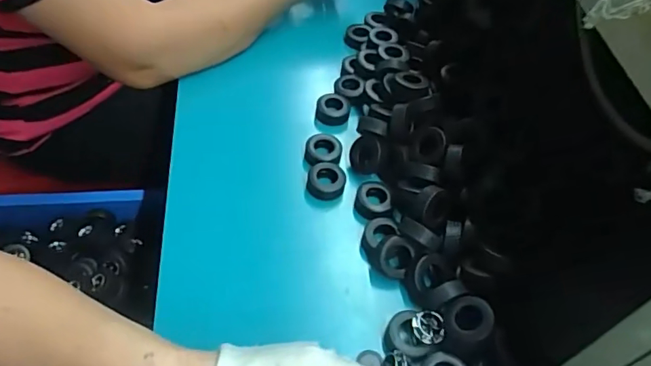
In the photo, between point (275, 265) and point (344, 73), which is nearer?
point (275, 265)

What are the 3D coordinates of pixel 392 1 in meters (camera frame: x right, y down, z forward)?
(0.084, -0.226, 0.614)

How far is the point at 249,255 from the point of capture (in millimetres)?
440

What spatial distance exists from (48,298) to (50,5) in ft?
0.930

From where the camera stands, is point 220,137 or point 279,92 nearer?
point 220,137

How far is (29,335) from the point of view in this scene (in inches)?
11.96

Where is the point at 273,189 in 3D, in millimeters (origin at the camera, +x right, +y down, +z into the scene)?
(-51, 6, 490)

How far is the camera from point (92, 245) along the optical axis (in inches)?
25.50

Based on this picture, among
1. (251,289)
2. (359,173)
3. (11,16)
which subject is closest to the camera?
(251,289)

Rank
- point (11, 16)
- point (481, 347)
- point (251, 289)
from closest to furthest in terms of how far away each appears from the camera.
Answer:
1. point (481, 347)
2. point (251, 289)
3. point (11, 16)

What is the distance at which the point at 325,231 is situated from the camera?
0.462 m

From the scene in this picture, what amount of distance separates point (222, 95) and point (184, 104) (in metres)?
0.044

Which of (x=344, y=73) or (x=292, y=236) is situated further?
(x=344, y=73)

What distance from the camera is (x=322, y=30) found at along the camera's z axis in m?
0.655

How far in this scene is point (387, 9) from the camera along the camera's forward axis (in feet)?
2.046

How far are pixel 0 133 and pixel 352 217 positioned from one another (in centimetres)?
51.8

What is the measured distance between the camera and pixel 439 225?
1.398ft

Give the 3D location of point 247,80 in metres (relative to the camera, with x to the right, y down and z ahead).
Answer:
(-0.091, -0.121, 0.579)

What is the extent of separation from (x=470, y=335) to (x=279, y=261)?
170 millimetres

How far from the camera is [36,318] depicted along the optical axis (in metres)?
0.308

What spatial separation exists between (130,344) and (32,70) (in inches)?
18.45

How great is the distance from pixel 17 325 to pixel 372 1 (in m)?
0.618

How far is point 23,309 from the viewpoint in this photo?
1.021 ft
